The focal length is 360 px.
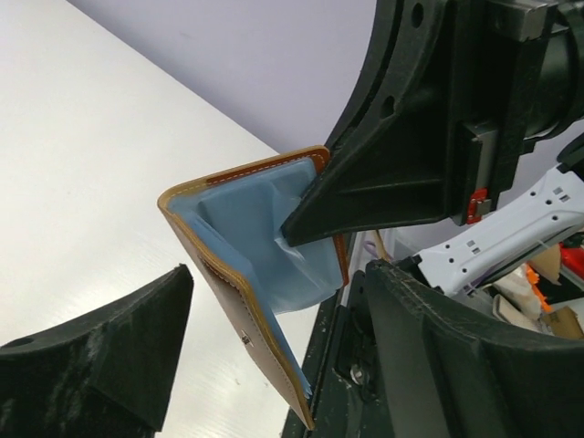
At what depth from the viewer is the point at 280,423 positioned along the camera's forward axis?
0.393 m

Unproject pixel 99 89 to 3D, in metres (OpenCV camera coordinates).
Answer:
(-0.310, -0.213, 0.564)

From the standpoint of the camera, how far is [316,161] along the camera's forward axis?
16.9 centimetres

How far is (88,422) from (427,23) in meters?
0.149

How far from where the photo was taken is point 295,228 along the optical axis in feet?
0.580

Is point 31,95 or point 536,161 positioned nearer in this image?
point 31,95

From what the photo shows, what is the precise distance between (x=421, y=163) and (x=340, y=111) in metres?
0.545

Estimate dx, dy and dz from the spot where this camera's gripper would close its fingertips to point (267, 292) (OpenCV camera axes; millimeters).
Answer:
(-8, 19, 47)

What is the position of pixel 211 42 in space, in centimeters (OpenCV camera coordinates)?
(-15.7, -34.1, 66.9)

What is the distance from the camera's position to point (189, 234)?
5.64 inches

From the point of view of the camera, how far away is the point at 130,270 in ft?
1.339

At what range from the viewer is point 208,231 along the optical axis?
0.155m

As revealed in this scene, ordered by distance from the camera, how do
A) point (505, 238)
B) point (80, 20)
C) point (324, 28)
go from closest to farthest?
point (505, 238), point (324, 28), point (80, 20)

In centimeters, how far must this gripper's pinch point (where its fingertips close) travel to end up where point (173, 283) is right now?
4.2

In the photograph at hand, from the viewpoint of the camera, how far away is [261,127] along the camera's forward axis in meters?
0.738

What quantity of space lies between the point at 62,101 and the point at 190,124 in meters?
0.194

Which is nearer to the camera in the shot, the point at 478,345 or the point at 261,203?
the point at 478,345

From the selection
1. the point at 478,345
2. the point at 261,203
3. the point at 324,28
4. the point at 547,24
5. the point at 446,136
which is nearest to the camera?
the point at 478,345

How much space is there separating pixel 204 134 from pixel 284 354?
559mm

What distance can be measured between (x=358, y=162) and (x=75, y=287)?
33.9 centimetres

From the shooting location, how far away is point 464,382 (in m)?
0.066

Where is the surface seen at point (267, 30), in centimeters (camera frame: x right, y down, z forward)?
(-4.7, -34.3, 63.1)

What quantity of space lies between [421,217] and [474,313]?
94mm

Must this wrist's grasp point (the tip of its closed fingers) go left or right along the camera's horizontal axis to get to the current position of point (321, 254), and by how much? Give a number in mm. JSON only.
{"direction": "right", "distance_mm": 21}

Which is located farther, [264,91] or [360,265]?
[264,91]

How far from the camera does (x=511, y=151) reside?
5.57 inches

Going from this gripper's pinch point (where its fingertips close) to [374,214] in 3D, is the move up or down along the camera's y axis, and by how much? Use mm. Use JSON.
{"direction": "up", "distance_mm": 23}
